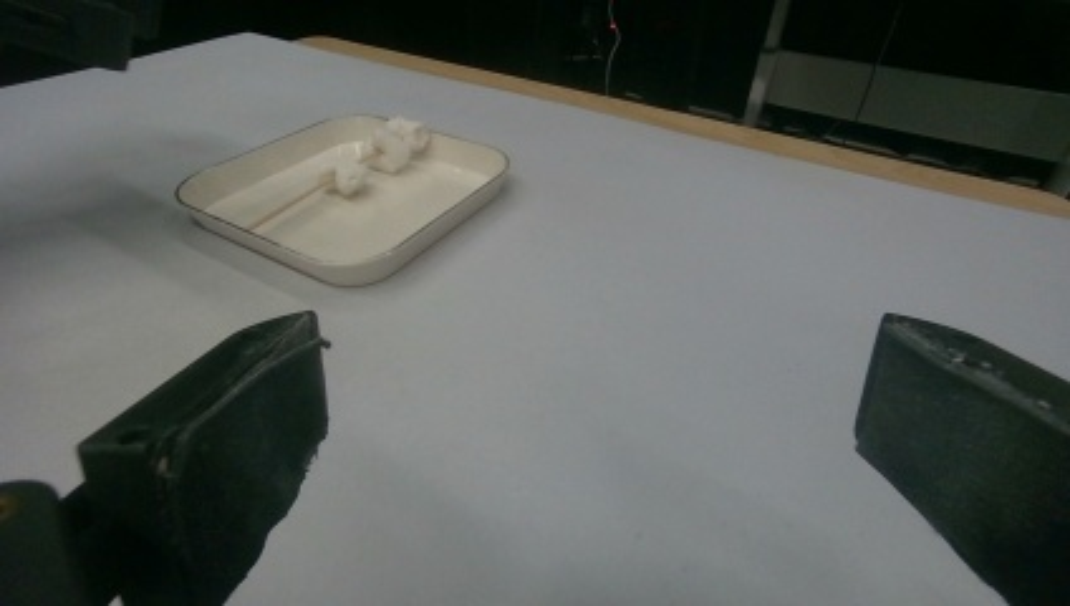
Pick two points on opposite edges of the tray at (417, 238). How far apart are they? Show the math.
Real size: about 15.8 cm
Edge pixels: (239, 243), (491, 148)
Size in the image = sqrt((491 - 239)^2 + (243 - 148)^2) = 269 px
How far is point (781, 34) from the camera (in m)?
1.504
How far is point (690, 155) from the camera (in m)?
0.391
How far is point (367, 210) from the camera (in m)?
0.319
